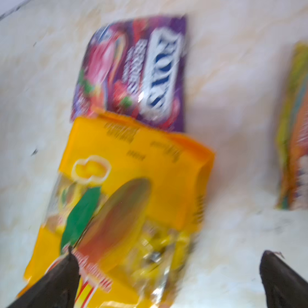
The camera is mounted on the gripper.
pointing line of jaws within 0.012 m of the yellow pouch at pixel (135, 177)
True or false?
False.
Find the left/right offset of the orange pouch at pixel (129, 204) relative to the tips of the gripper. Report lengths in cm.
3 cm to the left.
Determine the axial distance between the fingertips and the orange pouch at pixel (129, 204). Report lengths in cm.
Something like 6 cm.
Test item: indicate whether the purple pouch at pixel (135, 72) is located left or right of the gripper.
The purple pouch at pixel (135, 72)? left.
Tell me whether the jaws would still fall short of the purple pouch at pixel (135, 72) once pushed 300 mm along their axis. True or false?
False.
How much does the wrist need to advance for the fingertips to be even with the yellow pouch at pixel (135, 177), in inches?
3 in ahead.
